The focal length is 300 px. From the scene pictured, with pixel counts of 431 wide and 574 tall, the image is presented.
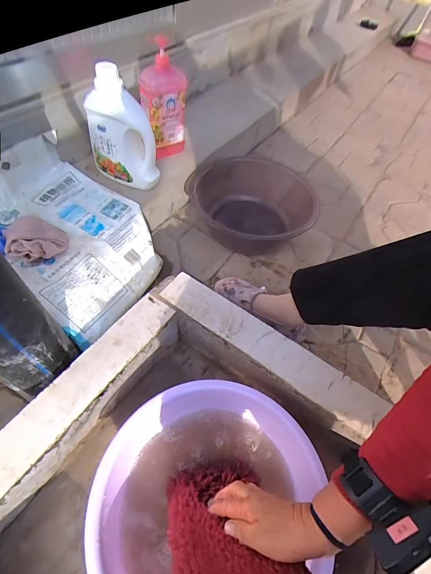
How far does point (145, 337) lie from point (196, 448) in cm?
22.0

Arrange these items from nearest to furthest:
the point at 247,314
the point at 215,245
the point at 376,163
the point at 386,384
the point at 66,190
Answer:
the point at 247,314 → the point at 386,384 → the point at 66,190 → the point at 215,245 → the point at 376,163

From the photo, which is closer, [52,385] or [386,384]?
[52,385]

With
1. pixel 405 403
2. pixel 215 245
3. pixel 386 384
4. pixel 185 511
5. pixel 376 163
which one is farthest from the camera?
pixel 376 163

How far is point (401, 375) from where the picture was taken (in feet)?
2.325

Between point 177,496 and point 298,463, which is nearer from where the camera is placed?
point 177,496

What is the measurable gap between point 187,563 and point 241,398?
0.242 metres

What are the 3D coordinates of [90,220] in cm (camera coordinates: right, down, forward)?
(-29.8, -15.8, 72.2)

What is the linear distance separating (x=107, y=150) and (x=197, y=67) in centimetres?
52.0

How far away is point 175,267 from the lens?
0.826 m

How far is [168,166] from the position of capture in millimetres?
867

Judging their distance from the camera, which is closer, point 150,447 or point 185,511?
point 185,511

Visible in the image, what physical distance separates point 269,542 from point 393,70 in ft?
8.145

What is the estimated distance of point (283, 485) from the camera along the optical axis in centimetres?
51.7

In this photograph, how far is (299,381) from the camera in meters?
0.543

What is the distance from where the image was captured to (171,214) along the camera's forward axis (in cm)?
92.9

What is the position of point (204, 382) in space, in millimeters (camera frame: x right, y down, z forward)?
(-20, 167, 531)

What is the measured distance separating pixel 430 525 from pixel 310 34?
190.6 centimetres

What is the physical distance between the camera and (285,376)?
546mm

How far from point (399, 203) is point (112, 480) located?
48.61 inches

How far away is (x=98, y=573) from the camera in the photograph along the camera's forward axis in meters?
0.379

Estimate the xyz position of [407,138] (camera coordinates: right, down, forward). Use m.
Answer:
(0.905, -0.701, 1.428)

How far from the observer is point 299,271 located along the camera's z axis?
607mm
